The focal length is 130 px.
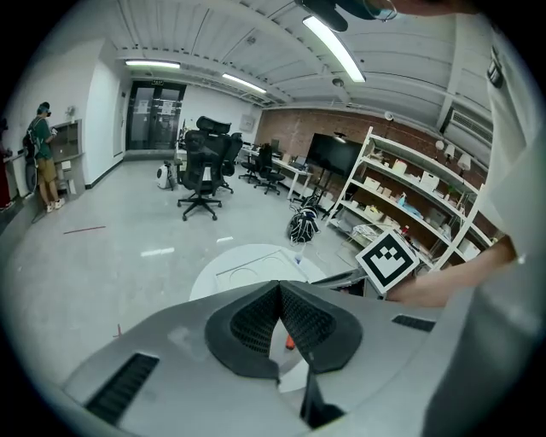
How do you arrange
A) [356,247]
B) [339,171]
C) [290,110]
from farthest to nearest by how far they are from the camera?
[290,110] > [339,171] > [356,247]

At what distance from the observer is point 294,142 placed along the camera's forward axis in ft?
11.365

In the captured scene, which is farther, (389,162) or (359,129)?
(359,129)

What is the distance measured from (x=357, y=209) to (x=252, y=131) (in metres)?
4.978

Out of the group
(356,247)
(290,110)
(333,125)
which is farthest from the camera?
(290,110)

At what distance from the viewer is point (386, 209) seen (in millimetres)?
2017

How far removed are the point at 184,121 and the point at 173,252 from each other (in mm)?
3190

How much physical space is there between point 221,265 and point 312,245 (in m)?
1.558

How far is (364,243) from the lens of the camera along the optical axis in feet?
6.325

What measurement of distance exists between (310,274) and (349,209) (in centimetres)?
260.4

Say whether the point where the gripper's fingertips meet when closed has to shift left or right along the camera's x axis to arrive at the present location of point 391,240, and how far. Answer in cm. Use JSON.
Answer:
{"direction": "right", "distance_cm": 14.6}

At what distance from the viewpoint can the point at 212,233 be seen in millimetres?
1397

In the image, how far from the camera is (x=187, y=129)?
2372mm

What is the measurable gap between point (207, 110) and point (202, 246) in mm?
4782

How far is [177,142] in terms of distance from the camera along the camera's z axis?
1856 mm

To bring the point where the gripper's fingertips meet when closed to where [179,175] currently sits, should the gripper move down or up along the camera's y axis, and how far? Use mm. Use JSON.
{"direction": "up", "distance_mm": 586}

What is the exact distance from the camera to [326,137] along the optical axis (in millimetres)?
2369

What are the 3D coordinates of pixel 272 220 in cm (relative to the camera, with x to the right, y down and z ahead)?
(-5.1, 2.2, 204.1)

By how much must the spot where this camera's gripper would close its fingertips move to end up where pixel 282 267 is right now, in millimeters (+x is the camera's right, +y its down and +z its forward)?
(13, 94, 269)

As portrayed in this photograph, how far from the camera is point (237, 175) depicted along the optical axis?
142.32 inches

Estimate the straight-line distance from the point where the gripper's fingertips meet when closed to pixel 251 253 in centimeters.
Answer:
39.7

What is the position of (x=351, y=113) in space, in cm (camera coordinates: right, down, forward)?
(173.8, -243.3, 220.5)

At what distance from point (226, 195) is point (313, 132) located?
2764 millimetres

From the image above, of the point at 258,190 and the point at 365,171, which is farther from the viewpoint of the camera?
the point at 258,190

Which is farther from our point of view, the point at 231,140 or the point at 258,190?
the point at 258,190

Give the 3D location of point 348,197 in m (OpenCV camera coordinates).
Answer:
(1.434, -0.429, 2.342)

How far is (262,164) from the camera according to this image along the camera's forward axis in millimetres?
2860
